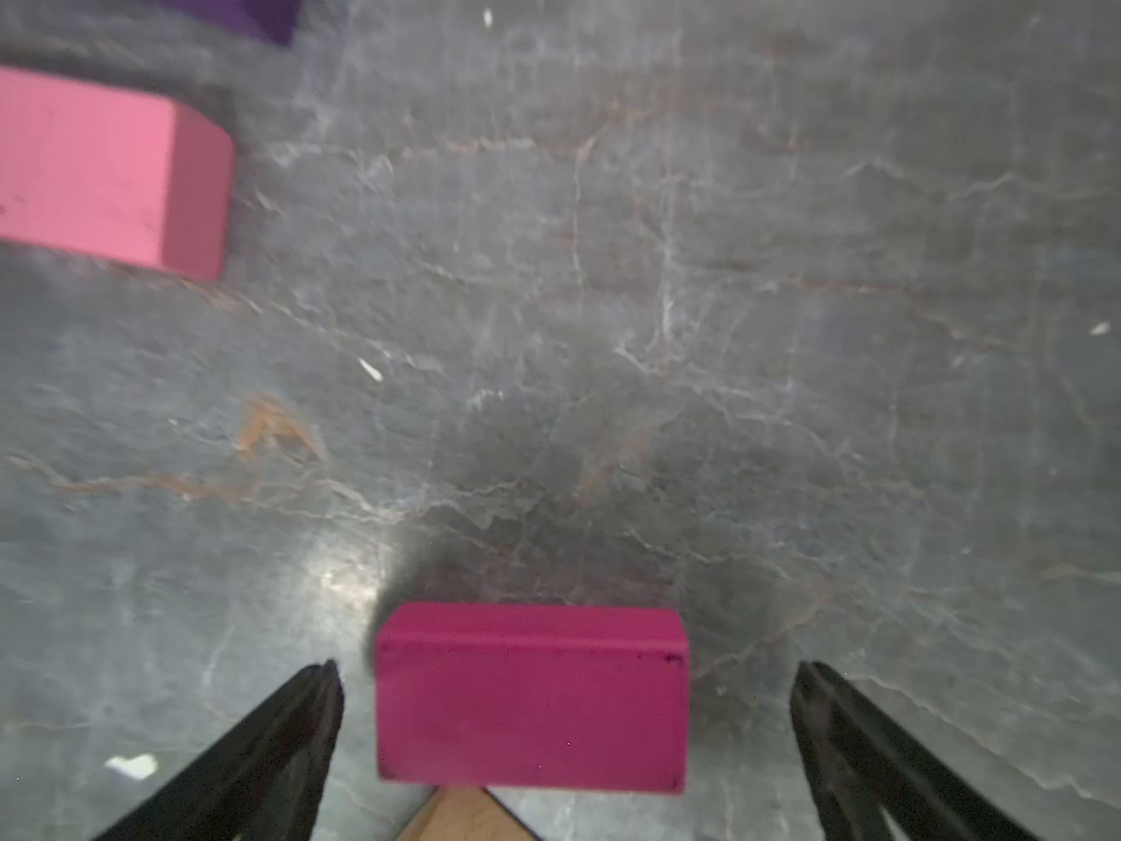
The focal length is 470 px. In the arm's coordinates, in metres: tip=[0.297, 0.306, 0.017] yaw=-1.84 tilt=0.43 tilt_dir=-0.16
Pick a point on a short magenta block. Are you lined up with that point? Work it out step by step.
Short magenta block: at (530, 699)
Going straight down, the gripper lands at: (569, 687)
Gap right in the picture ≈ -0.007 m
Gap up in the picture ≈ 0.001 m
Picture right, in the arm's axes = (cos(yaw), sin(yaw)) = (cos(-1.84), sin(-1.84)) = (-0.266, -0.964)
Picture up, in the arm's axes = (-sin(yaw), cos(yaw)) = (0.964, -0.266)
Move = gap right × picture right + gap up × picture up = -0.007 × (-0.266, -0.964) + 0.001 × (0.964, -0.266) = (0.003, 0.006) m
Target = tip + move = (0.297, 0.306) + (0.003, 0.006) = (0.300, 0.312) m
Distance to move = √(0.003² + 0.006²) = 0.007 m
Lined up (within 0.02 m)? 0.007 < 0.02, so yes
